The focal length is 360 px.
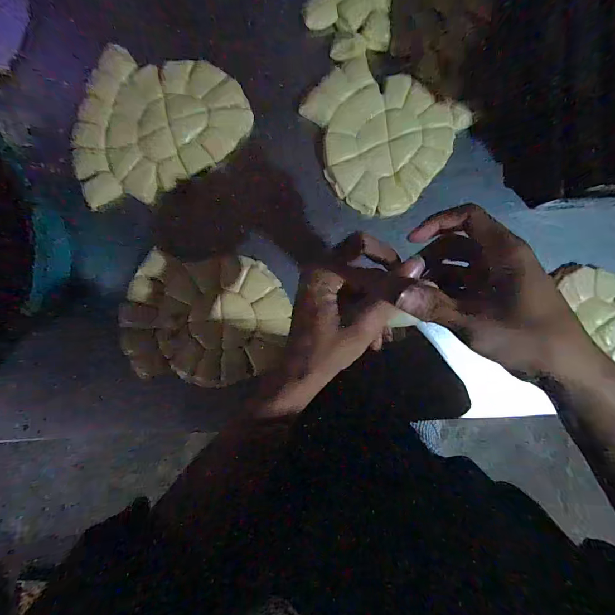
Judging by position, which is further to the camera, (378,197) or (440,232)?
(378,197)

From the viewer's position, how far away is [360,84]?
47.1 cm

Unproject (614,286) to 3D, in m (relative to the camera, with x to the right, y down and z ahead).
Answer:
(0.423, -0.030, 0.503)

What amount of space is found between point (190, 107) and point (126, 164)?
4.16 inches

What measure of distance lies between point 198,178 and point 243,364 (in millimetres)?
246

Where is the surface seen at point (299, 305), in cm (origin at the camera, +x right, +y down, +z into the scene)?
(-1.1, -0.3, 47.7)

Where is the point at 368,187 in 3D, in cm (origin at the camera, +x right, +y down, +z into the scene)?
(7.9, -15.6, 47.2)

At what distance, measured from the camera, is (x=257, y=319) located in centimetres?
47.4

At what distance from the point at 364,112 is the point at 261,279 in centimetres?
25.2

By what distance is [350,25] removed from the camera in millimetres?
463

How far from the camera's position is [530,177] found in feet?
1.672

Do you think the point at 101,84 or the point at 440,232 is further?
the point at 101,84

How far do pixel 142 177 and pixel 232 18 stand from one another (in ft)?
0.737

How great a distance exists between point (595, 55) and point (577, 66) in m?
0.018

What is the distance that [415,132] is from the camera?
0.470 meters

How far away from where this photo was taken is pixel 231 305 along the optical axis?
46.9 cm

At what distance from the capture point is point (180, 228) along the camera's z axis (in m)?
0.471

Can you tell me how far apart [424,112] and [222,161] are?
0.874 feet

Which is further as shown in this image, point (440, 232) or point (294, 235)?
point (294, 235)

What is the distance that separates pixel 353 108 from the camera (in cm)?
47.2

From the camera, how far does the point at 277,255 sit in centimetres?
48.1
